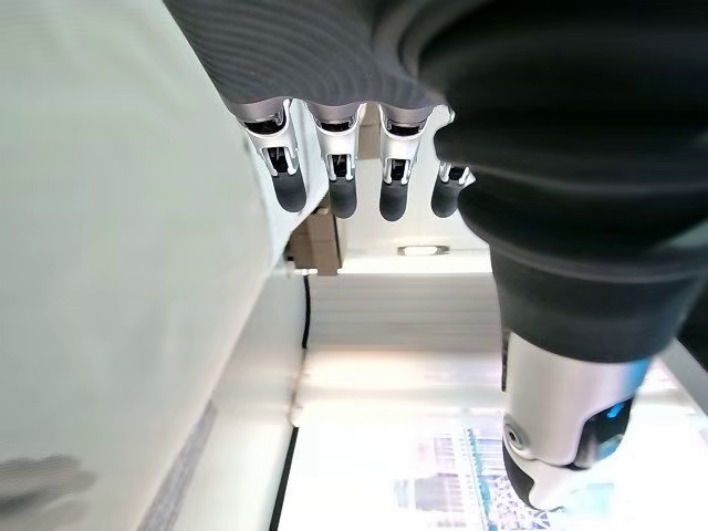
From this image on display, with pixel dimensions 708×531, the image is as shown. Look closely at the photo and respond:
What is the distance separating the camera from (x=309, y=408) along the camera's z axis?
81.28 inches

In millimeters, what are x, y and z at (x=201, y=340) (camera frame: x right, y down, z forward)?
(-193, 68, 422)

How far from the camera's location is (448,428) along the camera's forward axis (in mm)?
1920

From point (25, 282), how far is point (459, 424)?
6.655 feet

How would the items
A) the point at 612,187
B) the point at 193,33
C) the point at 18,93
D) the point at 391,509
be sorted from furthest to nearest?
the point at 391,509 > the point at 18,93 > the point at 193,33 > the point at 612,187

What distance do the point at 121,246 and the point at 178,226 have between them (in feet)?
0.251

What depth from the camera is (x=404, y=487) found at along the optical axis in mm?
1756

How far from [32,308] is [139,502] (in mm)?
237

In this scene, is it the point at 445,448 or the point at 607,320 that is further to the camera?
the point at 445,448

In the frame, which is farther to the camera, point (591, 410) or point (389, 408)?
point (389, 408)

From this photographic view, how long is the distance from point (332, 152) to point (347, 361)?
2.145 metres

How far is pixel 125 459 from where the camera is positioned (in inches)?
12.66

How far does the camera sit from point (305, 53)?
0.238 feet

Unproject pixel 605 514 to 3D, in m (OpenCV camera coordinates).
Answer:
(1.129, 1.067, 1.596)

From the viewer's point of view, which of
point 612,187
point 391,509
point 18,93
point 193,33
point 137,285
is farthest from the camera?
point 391,509

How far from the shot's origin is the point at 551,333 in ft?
0.233

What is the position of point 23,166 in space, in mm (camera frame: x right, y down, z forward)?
(-213, -74, 219)

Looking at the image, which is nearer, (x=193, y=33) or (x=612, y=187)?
(x=612, y=187)

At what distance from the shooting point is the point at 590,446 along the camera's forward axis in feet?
0.271

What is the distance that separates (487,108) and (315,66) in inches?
1.56

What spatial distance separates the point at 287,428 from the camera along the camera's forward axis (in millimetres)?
1941

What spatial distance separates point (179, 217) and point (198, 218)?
0.117ft

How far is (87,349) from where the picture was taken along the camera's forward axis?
0.893 ft
